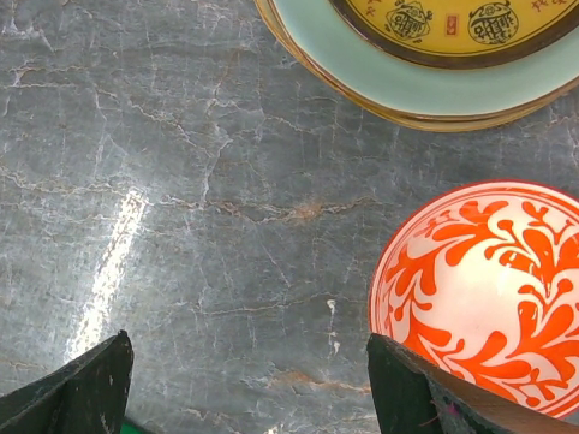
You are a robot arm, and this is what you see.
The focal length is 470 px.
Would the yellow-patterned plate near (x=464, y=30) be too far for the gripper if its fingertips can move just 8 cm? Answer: yes
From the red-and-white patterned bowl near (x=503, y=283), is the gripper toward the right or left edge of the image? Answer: left
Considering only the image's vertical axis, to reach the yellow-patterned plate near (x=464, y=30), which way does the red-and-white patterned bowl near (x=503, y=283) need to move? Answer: up
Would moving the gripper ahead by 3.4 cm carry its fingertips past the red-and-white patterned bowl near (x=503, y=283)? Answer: no
